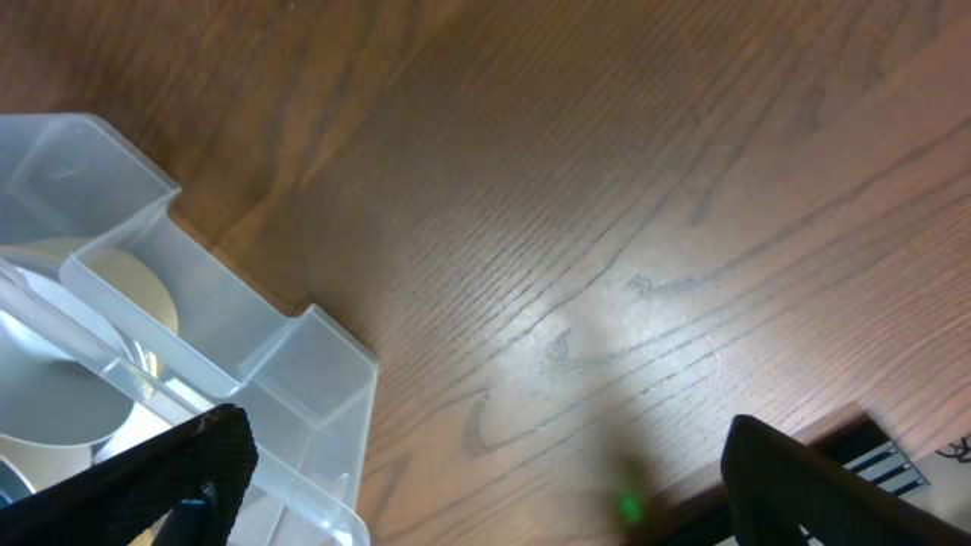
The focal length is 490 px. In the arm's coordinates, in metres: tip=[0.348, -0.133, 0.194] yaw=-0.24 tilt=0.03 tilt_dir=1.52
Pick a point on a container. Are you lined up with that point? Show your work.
Container: pixel (126, 305)
Going straight down, the gripper lands at: (485, 192)
Offset right in the picture ≈ -0.156 m
Offset up in the picture ≈ -0.028 m
Picture right, in the arm's axes = (cos(yaw), sin(yaw)) = (cos(-0.24), sin(-0.24)) = (0.971, -0.238)
Picture up, in the arm's axes = (-sin(yaw), cos(yaw)) = (0.238, 0.971)
Move = offset right × picture right + offset up × picture up = -0.156 × (0.971, -0.238) + (-0.028) × (0.238, 0.971) = (-0.158, 0.010) m
Goal = tip + move = (0.348, -0.133) + (-0.158, 0.010) = (0.190, -0.123) m
Length of the move = √((-0.158)² + 0.010²) = 0.158 m
Lined up (within 0.02 m)? 0.158 ≥ 0.02, so no
